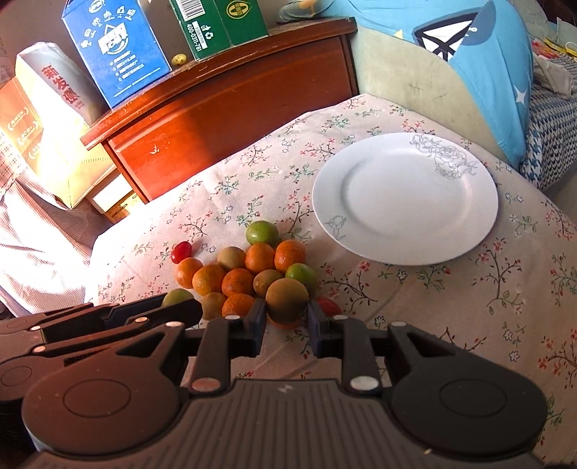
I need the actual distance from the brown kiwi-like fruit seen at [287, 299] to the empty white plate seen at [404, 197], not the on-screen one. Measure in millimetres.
I get 189 mm.
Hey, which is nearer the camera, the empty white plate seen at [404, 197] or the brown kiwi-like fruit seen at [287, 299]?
That's the brown kiwi-like fruit.
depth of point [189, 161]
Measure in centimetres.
Roughly 42.0 cm from the viewpoint.
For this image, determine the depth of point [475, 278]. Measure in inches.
I'd say 7.3 in.
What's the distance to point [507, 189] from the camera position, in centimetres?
Somewhere near 21.6 cm.
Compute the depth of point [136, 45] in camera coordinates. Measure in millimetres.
The camera is 316 mm from point [136, 45].
